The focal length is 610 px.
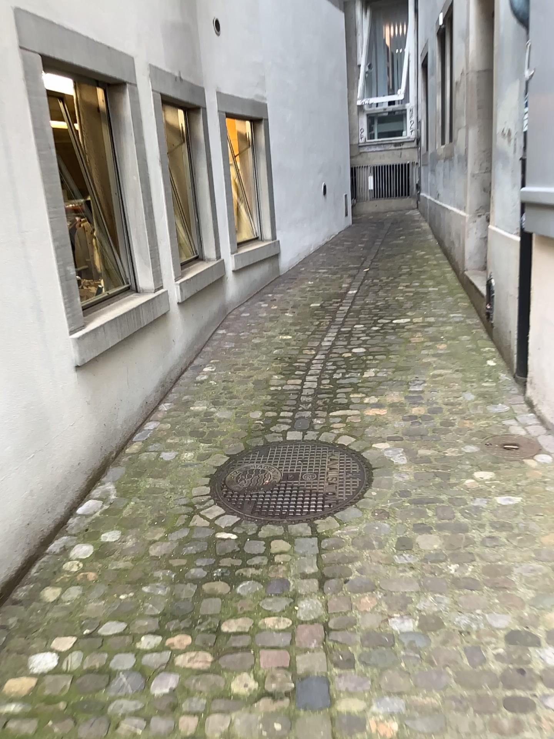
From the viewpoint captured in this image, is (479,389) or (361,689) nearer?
(361,689)

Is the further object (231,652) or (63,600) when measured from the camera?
(63,600)

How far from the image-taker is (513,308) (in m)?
3.43

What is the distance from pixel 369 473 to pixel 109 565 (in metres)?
1.20

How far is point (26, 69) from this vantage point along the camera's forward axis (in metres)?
2.43

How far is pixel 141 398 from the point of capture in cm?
358

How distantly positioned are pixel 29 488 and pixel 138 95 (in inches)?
94.4

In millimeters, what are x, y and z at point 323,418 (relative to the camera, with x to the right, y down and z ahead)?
(263, 317, 3408)

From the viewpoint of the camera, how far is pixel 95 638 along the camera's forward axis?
2.02 meters

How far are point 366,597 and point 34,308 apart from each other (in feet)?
5.42

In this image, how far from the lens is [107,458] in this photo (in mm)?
3111

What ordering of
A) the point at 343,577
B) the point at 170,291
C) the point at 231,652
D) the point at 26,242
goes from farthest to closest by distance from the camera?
the point at 170,291 → the point at 26,242 → the point at 343,577 → the point at 231,652

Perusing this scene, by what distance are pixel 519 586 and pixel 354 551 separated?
57cm

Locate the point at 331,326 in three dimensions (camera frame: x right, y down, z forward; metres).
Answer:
(0.45, -0.28, 4.89)

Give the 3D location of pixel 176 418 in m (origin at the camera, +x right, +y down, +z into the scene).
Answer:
(-0.58, 0.33, 3.55)

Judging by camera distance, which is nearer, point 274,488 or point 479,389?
point 274,488

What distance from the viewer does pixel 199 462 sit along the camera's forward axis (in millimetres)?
3059

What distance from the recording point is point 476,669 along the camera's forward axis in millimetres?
1752

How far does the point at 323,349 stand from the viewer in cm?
442

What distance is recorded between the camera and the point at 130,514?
2.68 m

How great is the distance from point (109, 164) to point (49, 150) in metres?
1.02

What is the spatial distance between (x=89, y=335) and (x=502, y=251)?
2.34m

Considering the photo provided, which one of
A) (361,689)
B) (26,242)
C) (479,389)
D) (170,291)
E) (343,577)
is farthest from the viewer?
(170,291)
